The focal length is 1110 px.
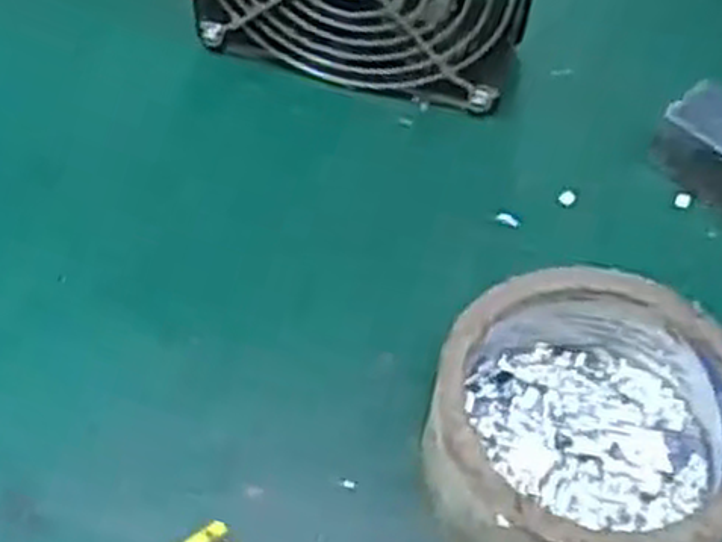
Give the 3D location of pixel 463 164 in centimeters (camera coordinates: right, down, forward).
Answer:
(3.6, -3.8, 40.7)

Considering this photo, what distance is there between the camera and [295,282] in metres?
0.376

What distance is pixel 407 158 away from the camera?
15.98 inches

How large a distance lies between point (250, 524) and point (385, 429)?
0.051 metres

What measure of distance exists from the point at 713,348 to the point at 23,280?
0.730ft

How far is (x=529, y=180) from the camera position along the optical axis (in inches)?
15.88

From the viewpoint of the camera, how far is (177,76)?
0.430 meters

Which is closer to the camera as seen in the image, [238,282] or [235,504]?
[235,504]

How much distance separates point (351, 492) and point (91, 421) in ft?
0.281

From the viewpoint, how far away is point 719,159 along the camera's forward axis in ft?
1.274

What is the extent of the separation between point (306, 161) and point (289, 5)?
0.184ft

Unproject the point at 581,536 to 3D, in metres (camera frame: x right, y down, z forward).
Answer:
(0.054, 0.066, 0.286)

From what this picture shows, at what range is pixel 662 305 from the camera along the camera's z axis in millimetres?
332

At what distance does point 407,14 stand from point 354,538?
177 millimetres

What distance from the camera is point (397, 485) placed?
1.109 feet

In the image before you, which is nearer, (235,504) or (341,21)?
(235,504)

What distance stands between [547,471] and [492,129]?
0.451 ft

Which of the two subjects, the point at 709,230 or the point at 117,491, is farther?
the point at 709,230

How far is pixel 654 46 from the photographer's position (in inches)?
17.21

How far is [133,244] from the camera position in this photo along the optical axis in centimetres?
38.5

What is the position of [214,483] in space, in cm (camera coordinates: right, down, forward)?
(-4.5, 6.5, 33.5)
